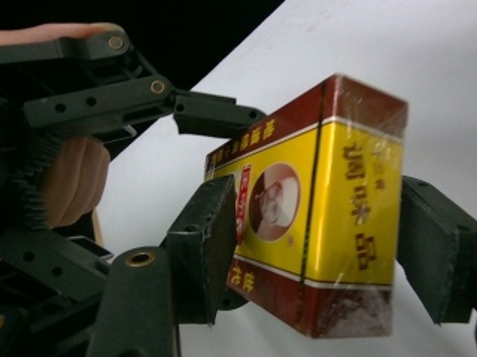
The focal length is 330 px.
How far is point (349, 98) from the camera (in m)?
0.076
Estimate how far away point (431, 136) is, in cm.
19.5
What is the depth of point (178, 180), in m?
0.318
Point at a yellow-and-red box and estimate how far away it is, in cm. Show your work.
Position in the image: (313, 161)
Edges: (292, 326), (310, 90)
Apparent span = sqrt((310 - 292)^2 + (326 - 90)^2) = 237 px
Real span: about 5.5 cm
Depth = focal length * real span / apparent span = 330 * 5.5 / 237 = 7.7 cm
